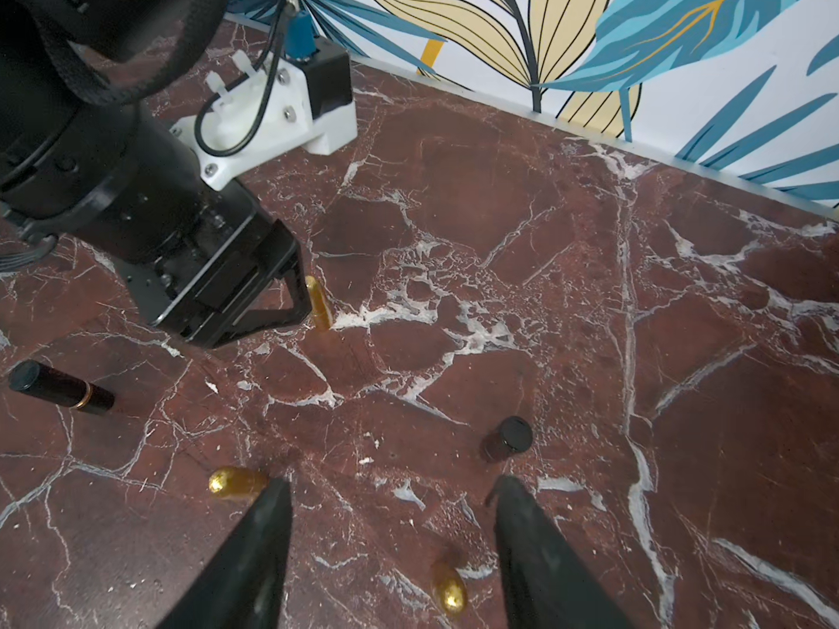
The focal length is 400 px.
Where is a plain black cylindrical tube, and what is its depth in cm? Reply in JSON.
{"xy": [34, 378], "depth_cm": 26.4}
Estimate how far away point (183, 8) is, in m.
0.122
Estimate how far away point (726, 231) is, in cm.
39.2
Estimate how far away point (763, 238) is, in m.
0.388
